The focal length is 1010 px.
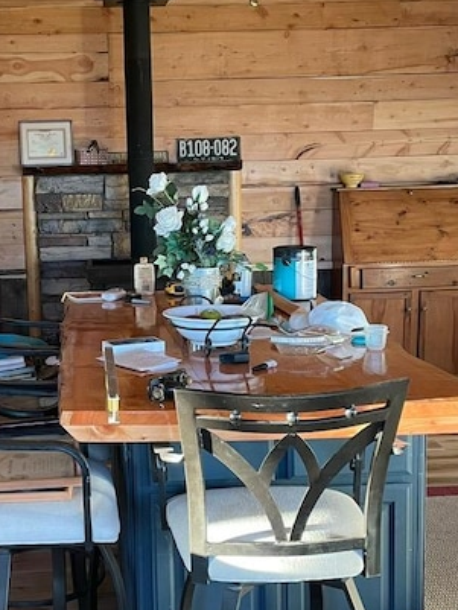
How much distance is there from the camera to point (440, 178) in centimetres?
685

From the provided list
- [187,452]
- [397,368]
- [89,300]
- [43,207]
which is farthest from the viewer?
[43,207]

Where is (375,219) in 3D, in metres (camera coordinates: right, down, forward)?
(0.93, -0.54, 6.57)

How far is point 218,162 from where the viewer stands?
6391mm

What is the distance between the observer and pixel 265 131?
6.63 metres

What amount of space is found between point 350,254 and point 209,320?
3.49 metres

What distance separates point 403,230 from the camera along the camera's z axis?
6.55 m

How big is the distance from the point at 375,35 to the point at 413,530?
463 cm

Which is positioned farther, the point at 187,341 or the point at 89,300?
the point at 89,300

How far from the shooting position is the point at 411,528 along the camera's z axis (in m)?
2.68

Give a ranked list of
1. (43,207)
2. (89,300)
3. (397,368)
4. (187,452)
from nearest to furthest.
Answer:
1. (187,452)
2. (397,368)
3. (89,300)
4. (43,207)

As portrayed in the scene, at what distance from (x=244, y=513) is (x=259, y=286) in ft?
6.45

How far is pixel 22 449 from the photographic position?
243 cm

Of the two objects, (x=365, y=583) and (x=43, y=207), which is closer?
(x=365, y=583)

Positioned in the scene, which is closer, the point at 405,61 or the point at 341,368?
the point at 341,368

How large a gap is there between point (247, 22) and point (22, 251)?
2057 mm

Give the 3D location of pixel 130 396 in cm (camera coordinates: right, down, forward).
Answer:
(-24, 22, 240)

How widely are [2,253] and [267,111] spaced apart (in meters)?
1.95

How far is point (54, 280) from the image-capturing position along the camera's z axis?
6337 millimetres

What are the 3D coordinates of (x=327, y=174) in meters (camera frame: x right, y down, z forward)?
(0.64, -0.86, 6.75)

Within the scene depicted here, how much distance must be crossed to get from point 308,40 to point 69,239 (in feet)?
6.57

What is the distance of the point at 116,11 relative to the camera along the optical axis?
631 cm

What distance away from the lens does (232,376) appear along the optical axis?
2.59m
